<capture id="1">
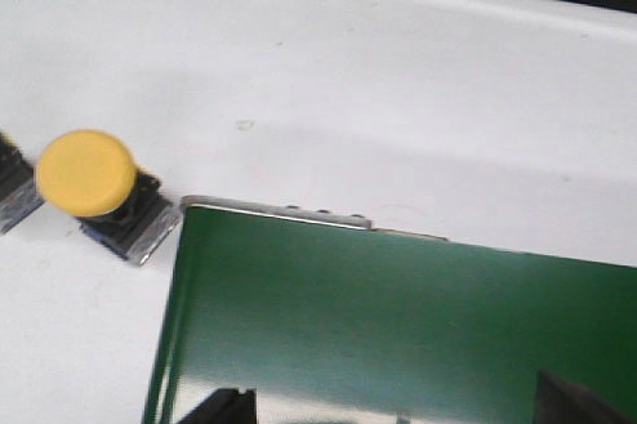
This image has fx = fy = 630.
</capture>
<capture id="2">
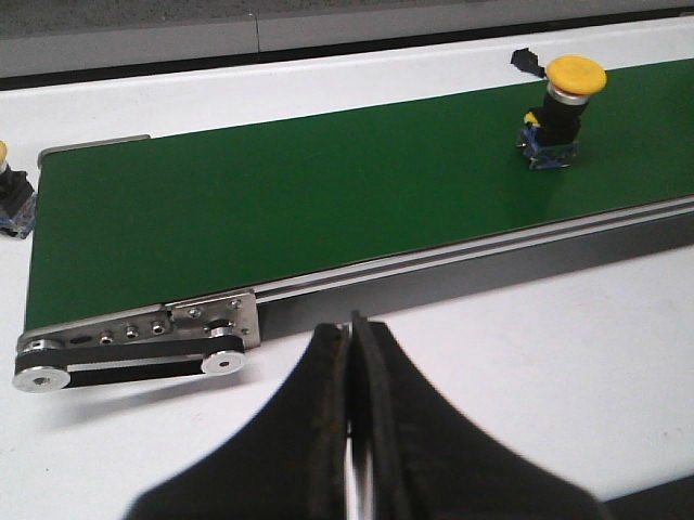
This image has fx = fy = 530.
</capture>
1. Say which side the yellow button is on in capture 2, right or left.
Right.
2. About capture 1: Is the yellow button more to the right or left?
Left.
